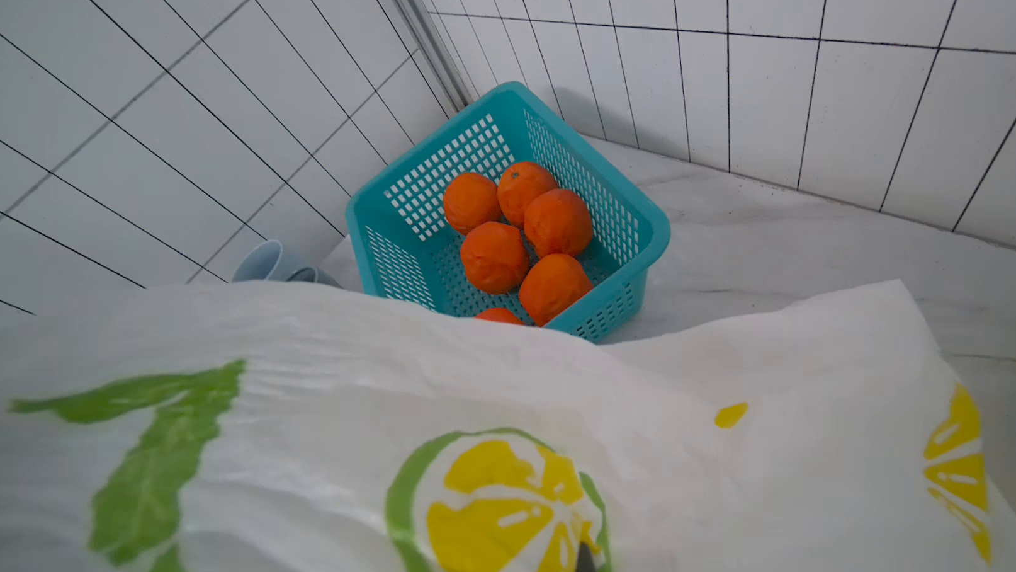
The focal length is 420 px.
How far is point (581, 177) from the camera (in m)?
0.44
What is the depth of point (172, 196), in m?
0.55
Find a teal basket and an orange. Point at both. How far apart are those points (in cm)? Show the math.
Teal basket: at (508, 130), depth ≈ 54.1 cm
Orange: at (554, 287), depth ≈ 40.1 cm
Difference across the image ≈ 21.0 cm
Depth difference = 54.1 − 40.1 = 14.0 cm
Straight-line distance = √(difference across the image² + depth difference²) = √(21.0² + 14.0²) = 25.2 cm
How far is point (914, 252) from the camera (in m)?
0.36
